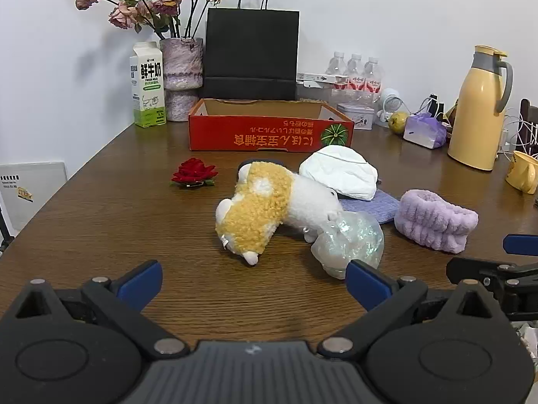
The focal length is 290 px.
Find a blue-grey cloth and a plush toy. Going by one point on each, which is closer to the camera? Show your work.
Blue-grey cloth: pixel (383, 206), depth ≈ 36.4 cm
Plush toy: pixel (271, 196), depth ≈ 27.5 cm
Depths: 27.5 < 36.4
Answer: plush toy
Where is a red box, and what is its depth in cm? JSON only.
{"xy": [241, 126], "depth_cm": 52.9}
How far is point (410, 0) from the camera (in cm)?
73.2
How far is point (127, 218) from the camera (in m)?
0.33
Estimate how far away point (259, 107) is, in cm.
73.3
